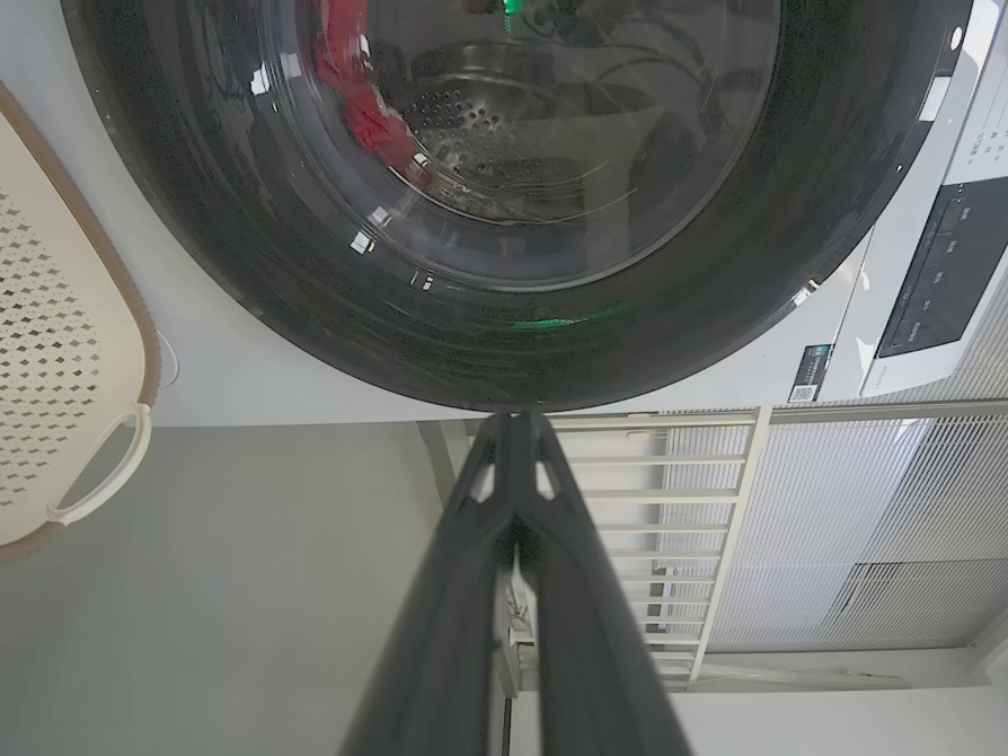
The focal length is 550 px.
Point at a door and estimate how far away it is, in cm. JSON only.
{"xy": [221, 227], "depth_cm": 37.2}
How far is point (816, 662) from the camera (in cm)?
274.9
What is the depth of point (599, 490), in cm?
199.8
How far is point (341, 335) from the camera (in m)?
0.420
